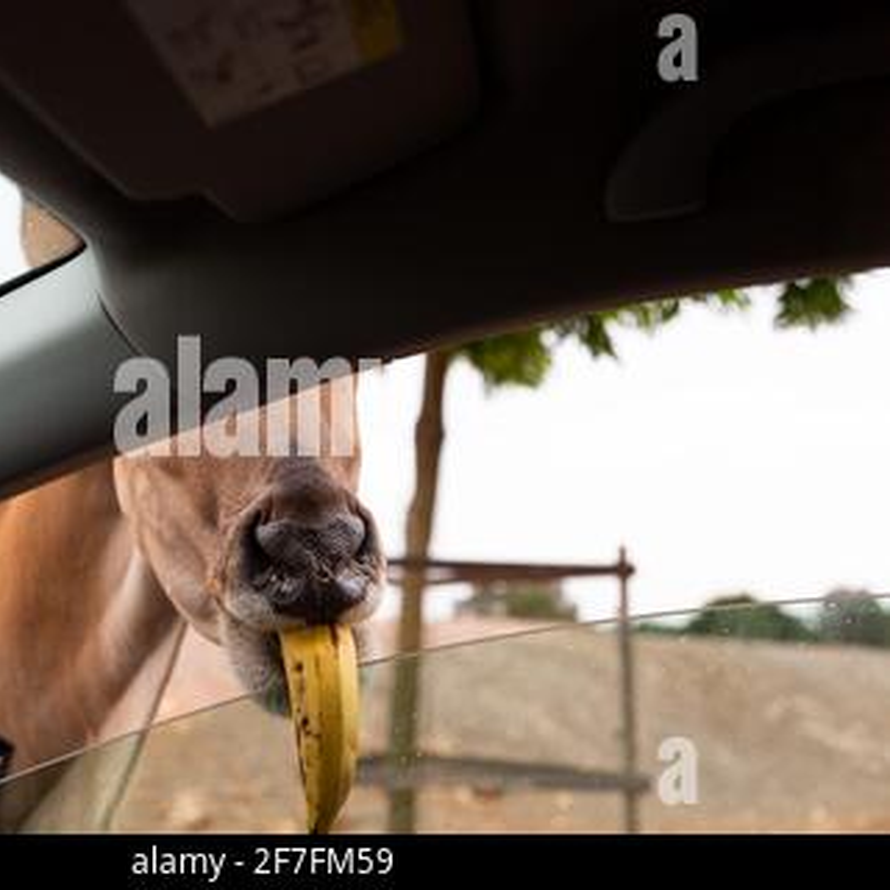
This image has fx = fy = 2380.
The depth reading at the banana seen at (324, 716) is 1.4 m.
